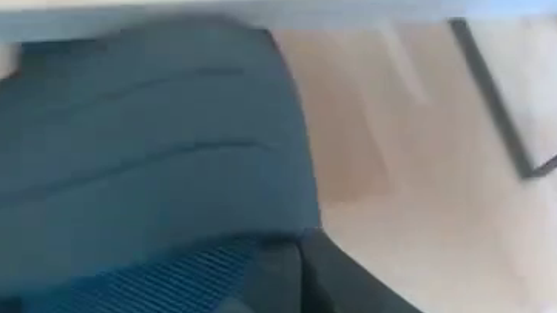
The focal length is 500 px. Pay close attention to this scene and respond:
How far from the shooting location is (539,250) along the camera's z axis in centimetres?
27.9

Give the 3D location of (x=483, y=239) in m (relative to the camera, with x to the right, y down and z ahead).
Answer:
(0.111, 0.046, 0.277)

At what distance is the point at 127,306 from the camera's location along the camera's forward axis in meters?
0.114

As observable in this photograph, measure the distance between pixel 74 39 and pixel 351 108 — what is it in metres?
0.190

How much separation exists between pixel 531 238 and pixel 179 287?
23.5cm

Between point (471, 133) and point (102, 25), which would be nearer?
point (102, 25)

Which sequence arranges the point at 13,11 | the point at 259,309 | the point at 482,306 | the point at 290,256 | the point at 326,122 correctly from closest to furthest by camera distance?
the point at 259,309, the point at 290,256, the point at 13,11, the point at 482,306, the point at 326,122

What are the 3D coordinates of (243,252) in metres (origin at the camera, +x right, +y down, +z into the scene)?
(-0.008, 0.022, 0.112)

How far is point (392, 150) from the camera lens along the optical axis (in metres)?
0.297

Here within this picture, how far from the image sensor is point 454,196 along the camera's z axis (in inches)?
11.34

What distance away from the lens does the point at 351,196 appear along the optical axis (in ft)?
0.907

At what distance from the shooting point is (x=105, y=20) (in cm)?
14.7

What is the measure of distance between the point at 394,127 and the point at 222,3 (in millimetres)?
178

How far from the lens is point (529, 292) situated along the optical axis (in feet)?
0.871

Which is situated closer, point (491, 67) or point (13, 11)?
point (13, 11)

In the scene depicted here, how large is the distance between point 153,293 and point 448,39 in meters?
0.301

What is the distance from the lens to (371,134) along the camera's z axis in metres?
0.301

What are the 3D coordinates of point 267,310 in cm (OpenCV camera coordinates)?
(-0.2, 2.1, 6.8)

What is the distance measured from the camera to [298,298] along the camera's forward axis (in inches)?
2.92

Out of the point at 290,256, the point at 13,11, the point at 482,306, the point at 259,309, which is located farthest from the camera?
the point at 482,306

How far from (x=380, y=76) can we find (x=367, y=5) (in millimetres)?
162

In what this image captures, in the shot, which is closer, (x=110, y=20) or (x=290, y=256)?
(x=290, y=256)

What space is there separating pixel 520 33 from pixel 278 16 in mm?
269
